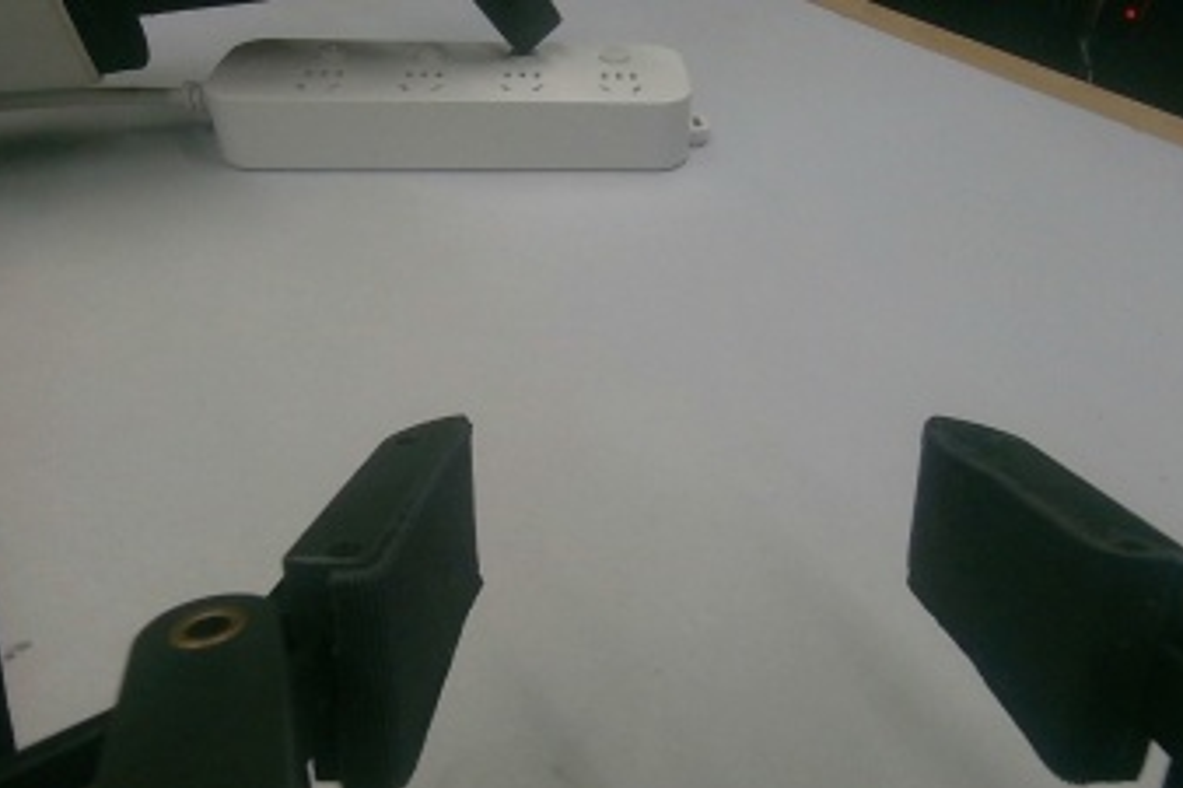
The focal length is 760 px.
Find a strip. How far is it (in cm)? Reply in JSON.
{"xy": [449, 106], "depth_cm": 31.0}
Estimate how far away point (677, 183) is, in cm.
32.8
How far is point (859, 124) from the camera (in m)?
0.385
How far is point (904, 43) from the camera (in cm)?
47.6
